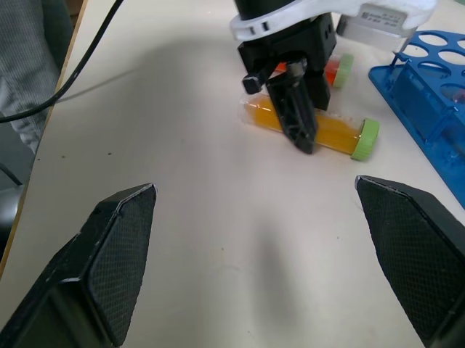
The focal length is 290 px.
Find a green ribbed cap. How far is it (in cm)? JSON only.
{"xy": [370, 130], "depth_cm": 22.2}
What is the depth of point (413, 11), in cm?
14.9
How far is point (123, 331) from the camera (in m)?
0.070
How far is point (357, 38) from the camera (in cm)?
18.0
